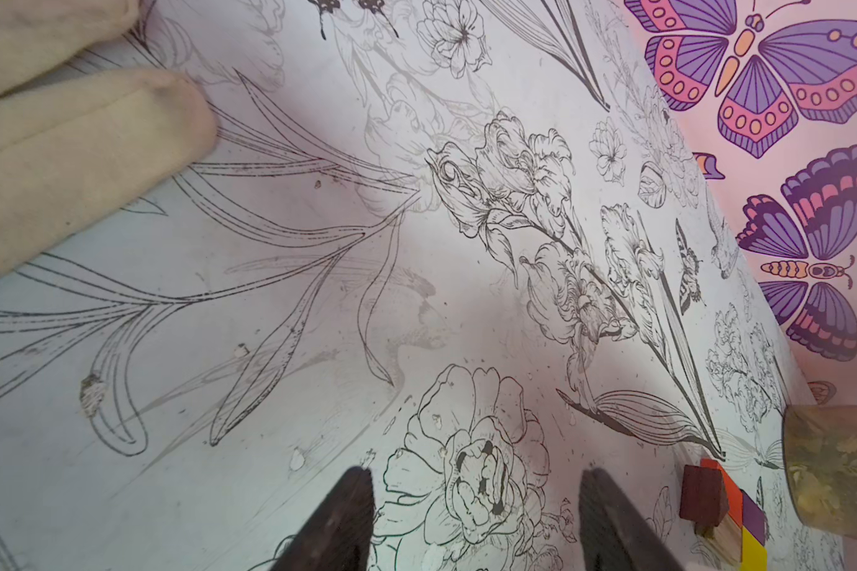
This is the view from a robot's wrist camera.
Operator: If the arm must stay on the far side of the cream glove @ [20, 103] from the plain-wood block @ [722, 537], which side of the cream glove @ [20, 103] should it be on, right or left?
Robot: Left.
Operator: After spinning the image a half circle, would the cream glove @ [20, 103] lie left or right of centre?
Robot: Right.
Operator: Which of the cream glove @ [20, 103] or the plain-wood block @ [722, 537] could a straight wire from the camera reach only using the longer length?
Robot: The plain-wood block.
Operator: In 'the plain-wood block @ [722, 537] is ___ the camera than the cream glove @ [20, 103]', which phrase, closer to or farther from, would make the sentence right?
Robot: Farther from.
Operator: Would a gripper starting at the left edge of the image have more or less risk of hitting the plain-wood block @ [722, 537] than one at the right edge?
Robot: Less.
